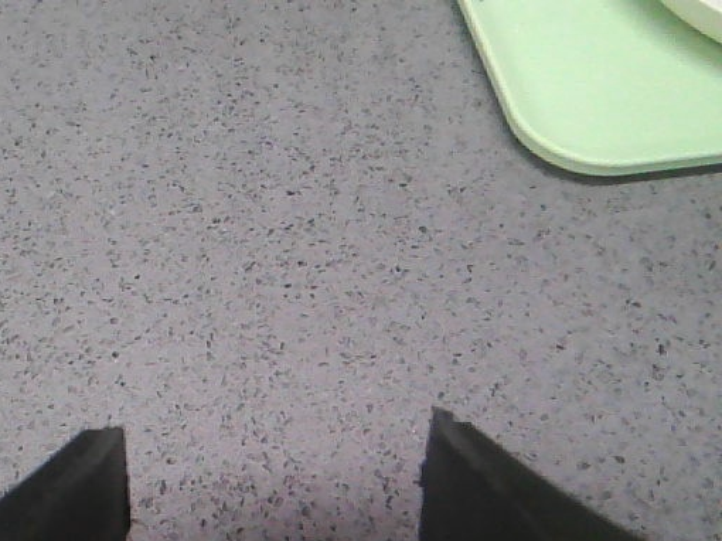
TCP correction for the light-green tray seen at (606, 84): right: 147 mm, up: 57 mm
